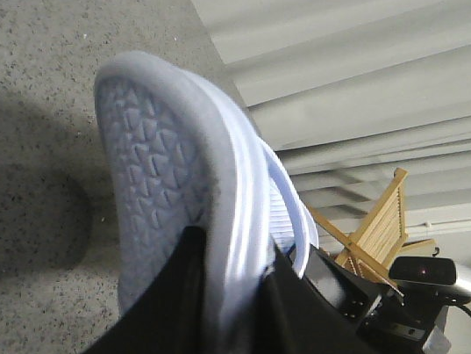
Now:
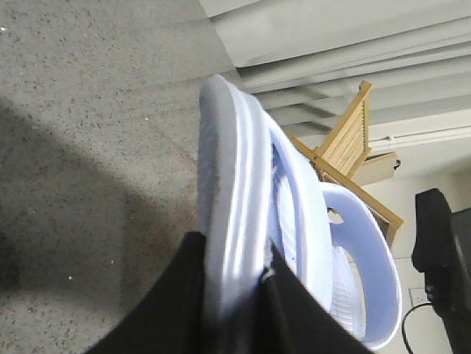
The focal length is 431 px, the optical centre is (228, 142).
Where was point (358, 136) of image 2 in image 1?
[394, 222]
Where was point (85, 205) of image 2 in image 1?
hidden
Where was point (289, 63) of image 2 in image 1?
[323, 148]
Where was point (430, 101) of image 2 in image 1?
[467, 189]
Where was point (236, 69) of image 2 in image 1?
hidden
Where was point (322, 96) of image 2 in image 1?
[356, 180]
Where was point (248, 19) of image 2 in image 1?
[284, 109]
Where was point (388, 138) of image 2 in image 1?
[426, 224]
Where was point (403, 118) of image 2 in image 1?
[440, 204]
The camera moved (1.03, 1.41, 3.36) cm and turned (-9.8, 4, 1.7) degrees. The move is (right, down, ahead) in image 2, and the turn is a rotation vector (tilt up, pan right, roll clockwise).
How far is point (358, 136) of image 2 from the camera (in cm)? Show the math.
Same point in image 1: (394, 222)
Lens distortion: small
With the camera's turn undone = (394, 222) rotated by (9.8, -4, -1.7) degrees = (359, 142)
Parallax in y = 142 - 136 = 6 px, too small to triangulate
Estimated depth ≈ 114.7 cm
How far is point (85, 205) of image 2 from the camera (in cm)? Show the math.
Same point in image 1: hidden, so can't triangulate
Estimated depth ≈ 31.7 cm
